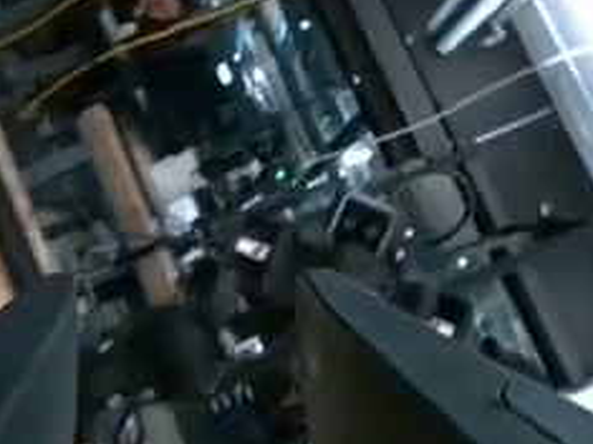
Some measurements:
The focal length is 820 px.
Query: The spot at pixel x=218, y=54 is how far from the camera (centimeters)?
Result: 396.3 cm
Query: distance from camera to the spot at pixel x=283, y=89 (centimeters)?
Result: 401.5 cm
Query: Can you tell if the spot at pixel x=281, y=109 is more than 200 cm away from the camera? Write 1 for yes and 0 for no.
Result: 1
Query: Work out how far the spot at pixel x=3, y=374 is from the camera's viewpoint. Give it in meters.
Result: 0.072 m
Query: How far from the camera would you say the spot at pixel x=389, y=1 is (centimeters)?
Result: 416.6 cm
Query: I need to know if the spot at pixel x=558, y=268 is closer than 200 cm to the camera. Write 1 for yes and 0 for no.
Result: 0
